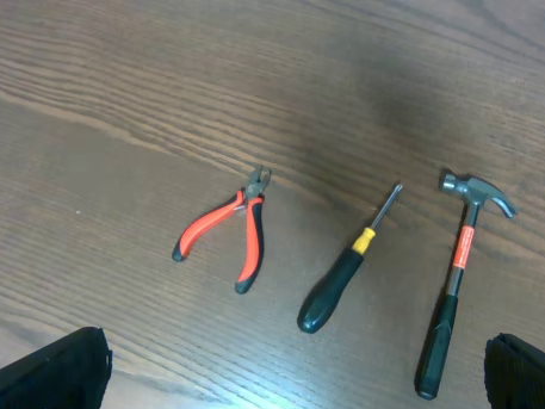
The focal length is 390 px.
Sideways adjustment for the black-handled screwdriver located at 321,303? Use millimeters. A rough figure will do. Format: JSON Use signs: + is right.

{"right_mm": 19}

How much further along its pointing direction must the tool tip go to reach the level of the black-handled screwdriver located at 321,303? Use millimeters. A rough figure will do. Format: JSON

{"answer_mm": 179}

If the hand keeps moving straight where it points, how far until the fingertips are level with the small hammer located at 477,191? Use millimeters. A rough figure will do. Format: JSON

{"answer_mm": 235}

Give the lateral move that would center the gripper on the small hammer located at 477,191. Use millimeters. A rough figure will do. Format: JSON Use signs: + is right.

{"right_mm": 154}

